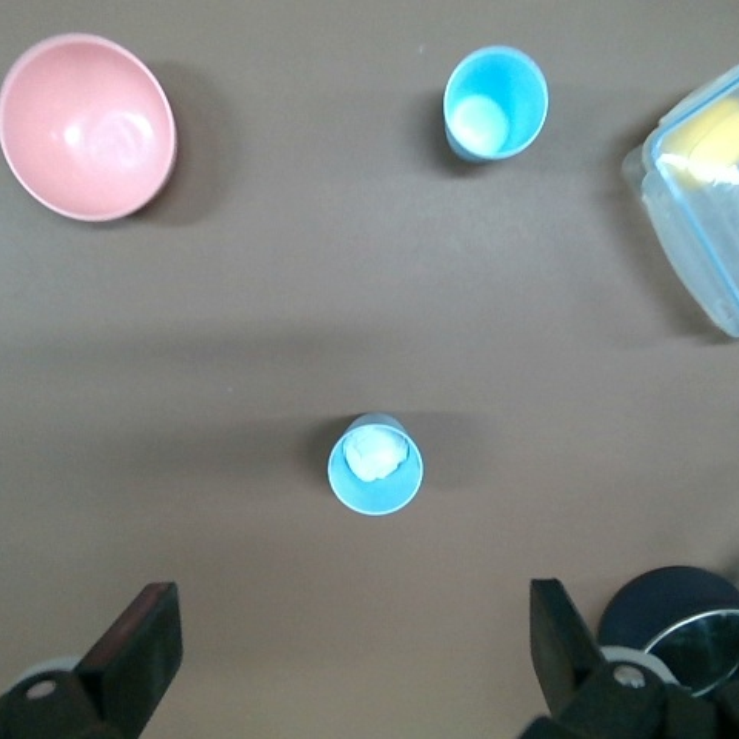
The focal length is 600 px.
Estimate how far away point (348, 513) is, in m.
0.567
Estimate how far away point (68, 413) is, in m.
0.543
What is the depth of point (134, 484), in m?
0.556
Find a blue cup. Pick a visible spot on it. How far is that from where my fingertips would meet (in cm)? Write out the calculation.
Where the fingertips would meet: at (357, 588), depth: about 16.4 cm
Blue cup: at (496, 99), depth: about 49.7 cm
Ahead = object depth - fingertip depth = 49.7 - 16.4 = 33.3 cm
Right of the fingertips: about 9.5 cm
Down from the fingertips: about -28.8 cm
Distance = sqrt(ahead^2 + right^2 + down^2) = sqrt(33.3^2 + 9.5^2 + (-28.8)^2) = 45.0 cm
